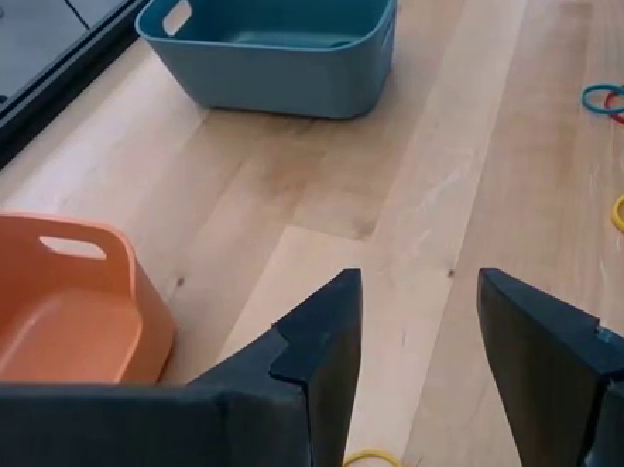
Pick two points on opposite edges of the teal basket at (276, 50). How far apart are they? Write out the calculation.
True size ≈ 14.5 cm
Edge pixels: (143, 37), (393, 39)
Size in the image = √((393 − 143)² + (39 − 37)²) = 250 px
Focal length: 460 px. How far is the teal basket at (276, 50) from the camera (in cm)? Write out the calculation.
Depth = focal length × true size ÷ size in the image = 460 × 14.5 ÷ 250 = 26.7 cm
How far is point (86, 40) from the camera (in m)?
0.349
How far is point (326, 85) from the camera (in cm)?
26.2
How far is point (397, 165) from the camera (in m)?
0.268
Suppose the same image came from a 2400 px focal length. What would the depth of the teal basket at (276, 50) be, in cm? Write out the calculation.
Depth = focal length × true size ÷ size in the image = 2400 × 14.5 ÷ 250 = 139.2 cm
